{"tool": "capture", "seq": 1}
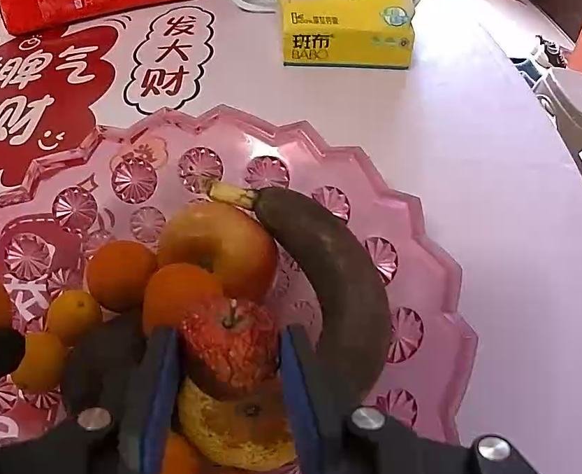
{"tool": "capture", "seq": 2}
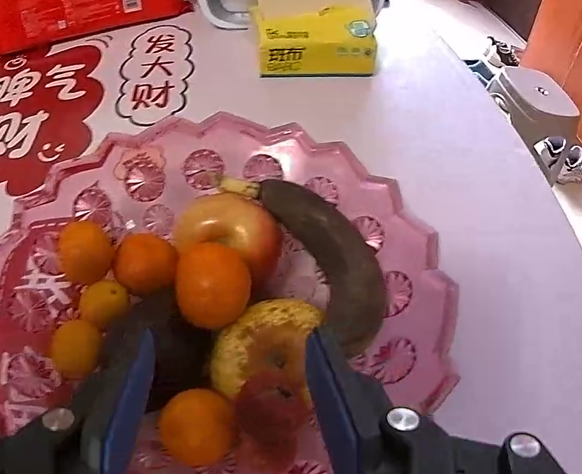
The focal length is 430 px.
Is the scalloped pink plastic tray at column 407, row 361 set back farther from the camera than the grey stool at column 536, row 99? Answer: no
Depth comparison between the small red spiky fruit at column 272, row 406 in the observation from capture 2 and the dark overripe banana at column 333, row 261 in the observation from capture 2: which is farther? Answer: the dark overripe banana
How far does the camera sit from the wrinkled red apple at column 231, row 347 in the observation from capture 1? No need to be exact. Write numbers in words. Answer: eleven centimetres
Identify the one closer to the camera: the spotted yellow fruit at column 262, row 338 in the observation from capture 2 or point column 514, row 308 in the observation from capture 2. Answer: the spotted yellow fruit at column 262, row 338 in the observation from capture 2
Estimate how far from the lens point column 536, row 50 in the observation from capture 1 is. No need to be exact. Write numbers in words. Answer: one hundred eighty-three centimetres
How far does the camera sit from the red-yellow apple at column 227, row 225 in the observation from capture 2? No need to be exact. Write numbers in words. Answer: twenty-four centimetres
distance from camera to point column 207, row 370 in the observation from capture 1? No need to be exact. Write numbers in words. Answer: eleven centimetres
